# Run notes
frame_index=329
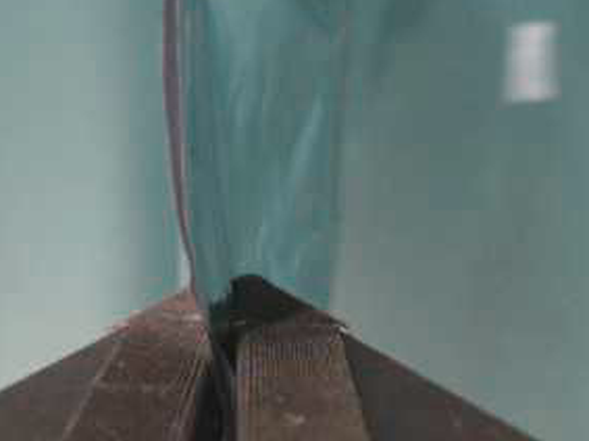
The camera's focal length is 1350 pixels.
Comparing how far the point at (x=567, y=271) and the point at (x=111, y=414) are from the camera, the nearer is the point at (x=111, y=414).
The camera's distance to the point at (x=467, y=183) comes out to 33.7 centimetres.
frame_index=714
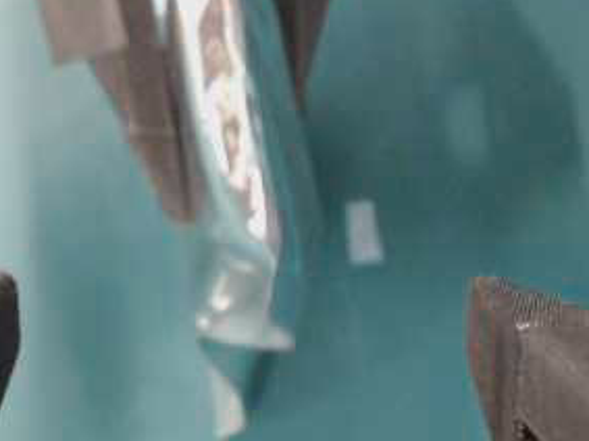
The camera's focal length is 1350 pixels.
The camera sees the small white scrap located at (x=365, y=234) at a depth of 39.7 centimetres.
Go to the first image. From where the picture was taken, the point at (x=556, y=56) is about 32.6 centimetres away.
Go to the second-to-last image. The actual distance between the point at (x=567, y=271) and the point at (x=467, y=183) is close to 3.4 centimetres.
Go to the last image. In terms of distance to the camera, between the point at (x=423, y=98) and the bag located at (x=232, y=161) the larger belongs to the point at (x=423, y=98).
